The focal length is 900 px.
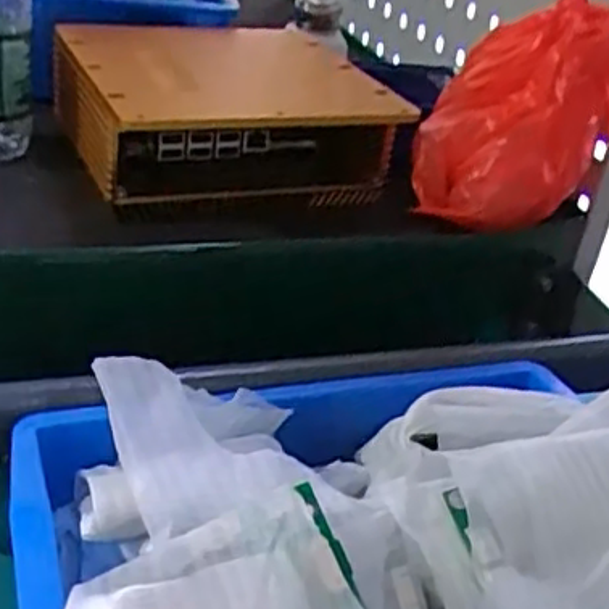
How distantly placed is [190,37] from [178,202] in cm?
16.4

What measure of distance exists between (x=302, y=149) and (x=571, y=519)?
29.5cm

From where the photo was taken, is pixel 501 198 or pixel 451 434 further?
pixel 501 198

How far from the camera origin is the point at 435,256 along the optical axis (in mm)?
564

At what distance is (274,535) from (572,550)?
0.391ft

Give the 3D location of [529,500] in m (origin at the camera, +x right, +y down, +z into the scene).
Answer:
(0.088, 0.076, 0.353)

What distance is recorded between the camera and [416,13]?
79.3cm

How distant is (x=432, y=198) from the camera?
1.787 ft

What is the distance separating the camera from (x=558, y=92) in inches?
20.47

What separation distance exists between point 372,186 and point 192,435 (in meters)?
0.266

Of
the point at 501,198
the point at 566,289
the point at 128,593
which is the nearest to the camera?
the point at 128,593

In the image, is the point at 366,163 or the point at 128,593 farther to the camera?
the point at 366,163

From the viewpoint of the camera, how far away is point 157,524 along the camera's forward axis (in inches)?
14.10

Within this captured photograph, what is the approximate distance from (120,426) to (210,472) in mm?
41

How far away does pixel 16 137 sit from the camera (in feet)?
1.853

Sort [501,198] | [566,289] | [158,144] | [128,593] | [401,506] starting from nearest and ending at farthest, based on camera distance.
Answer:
[128,593], [401,506], [158,144], [501,198], [566,289]

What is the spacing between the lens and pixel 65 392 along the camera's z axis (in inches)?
16.72

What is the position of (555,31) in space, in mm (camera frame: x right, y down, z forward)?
(143, -156, 516)

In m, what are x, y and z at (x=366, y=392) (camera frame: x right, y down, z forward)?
(0.032, 0.046, 0.468)

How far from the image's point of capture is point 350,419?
1.525 ft

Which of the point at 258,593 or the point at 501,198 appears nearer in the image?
the point at 258,593

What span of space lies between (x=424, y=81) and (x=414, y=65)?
0.77 inches

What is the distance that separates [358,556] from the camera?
344mm
